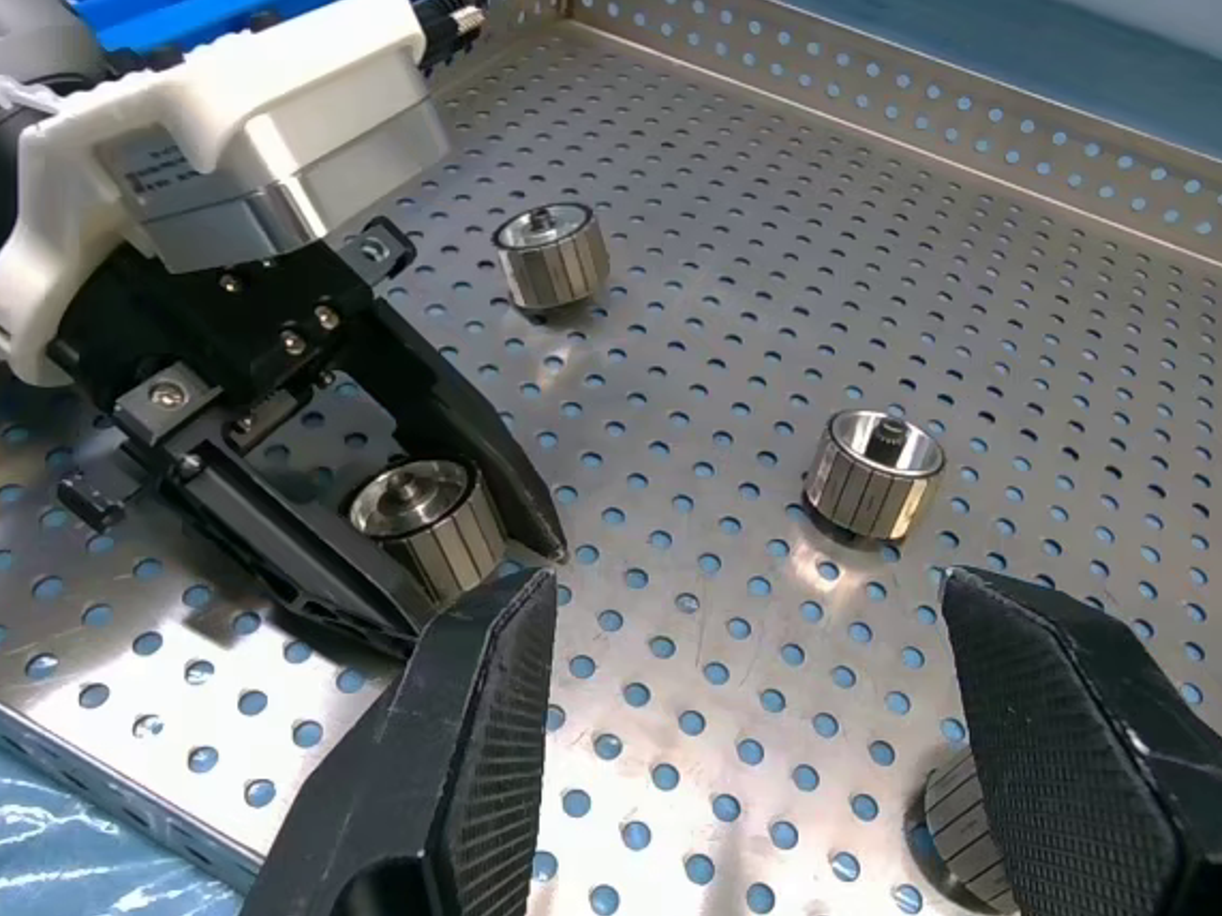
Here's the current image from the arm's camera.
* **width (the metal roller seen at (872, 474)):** 1.3 inches.
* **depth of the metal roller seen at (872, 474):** 8.9 inches.
